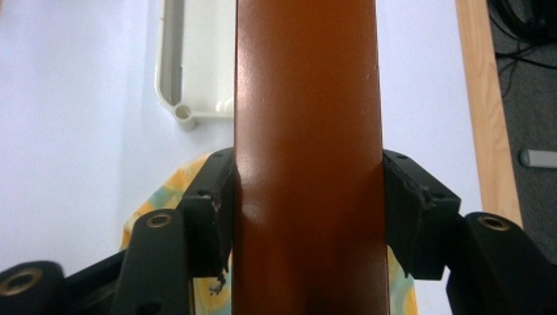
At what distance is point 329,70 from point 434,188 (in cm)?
4.2

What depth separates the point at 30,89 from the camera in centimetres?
24.9

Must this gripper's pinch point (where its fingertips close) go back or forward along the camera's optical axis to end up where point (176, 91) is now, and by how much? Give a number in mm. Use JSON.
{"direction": "forward", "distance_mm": 159}

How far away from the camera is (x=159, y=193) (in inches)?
9.80

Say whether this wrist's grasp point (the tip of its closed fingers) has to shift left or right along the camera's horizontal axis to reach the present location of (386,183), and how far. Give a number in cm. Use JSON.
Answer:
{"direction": "right", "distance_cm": 2.1}

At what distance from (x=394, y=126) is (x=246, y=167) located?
0.942 feet

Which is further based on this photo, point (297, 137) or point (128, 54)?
point (128, 54)

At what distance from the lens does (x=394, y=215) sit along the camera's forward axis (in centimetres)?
7.6

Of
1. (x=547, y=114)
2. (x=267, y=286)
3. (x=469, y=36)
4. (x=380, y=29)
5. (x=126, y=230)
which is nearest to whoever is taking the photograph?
(x=267, y=286)

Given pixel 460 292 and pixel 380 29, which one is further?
pixel 380 29

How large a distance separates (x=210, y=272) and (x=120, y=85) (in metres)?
0.254

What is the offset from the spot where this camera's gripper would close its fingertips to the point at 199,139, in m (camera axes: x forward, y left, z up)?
(0.161, 0.084, 0.023)

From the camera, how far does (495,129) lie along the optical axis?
0.383 meters

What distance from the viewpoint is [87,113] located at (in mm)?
256

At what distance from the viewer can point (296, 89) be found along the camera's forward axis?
82 millimetres

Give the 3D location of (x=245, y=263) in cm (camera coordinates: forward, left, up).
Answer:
(7.7, 0.9, -2.9)

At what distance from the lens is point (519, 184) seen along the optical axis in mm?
1125

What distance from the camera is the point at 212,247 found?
6.8 cm

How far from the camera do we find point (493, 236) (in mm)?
59

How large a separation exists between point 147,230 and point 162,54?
22.2 centimetres

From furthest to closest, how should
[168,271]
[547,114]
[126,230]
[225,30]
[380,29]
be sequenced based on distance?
[547,114]
[380,29]
[225,30]
[126,230]
[168,271]

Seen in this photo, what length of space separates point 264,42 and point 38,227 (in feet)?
0.857

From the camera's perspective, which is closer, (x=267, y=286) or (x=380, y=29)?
(x=267, y=286)

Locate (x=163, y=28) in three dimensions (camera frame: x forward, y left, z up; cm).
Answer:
(24.5, 9.9, 11.1)

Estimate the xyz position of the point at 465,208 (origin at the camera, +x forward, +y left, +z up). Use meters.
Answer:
(0.331, -0.219, -0.059)

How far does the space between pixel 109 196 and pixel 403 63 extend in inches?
13.63

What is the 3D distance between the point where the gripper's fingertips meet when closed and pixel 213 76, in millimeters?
206
